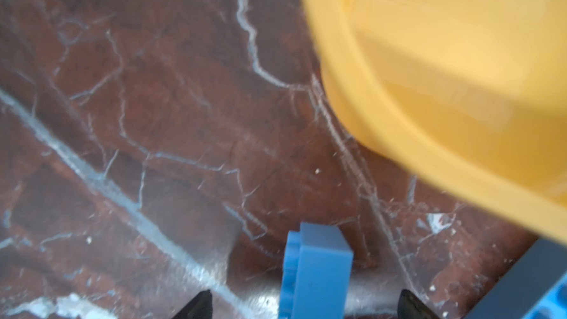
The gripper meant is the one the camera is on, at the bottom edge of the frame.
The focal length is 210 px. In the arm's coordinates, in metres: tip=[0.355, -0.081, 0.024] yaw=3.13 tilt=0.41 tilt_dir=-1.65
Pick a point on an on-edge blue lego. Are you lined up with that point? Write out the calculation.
On-edge blue lego: pixel (541, 315)
Spot straight below the gripper: (302, 305)
Offset right in the image ≈ 0.105 m
Offset up in the image ≈ -0.004 m
Image right, in the arm's axes = (cos(yaw), sin(yaw)) = (cos(3.13), sin(3.13)) = (-1.000, 0.012)
Image up, in the arm's axes = (-sin(yaw), cos(yaw)) = (-0.012, -1.000)
Move = offset right · image right + offset up · image up = 0.105 · (-1.000, 0.012) + (-0.004) · (-0.012, -1.000) = (-0.105, 0.005) m
Goal = tip + move = (0.355, -0.081) + (-0.105, 0.005) = (0.250, -0.076) m
Distance to move = √((-0.105)² + 0.005²) = 0.105 m
Lined up (within 0.02 m)? 0.105 ≥ 0.02, so no
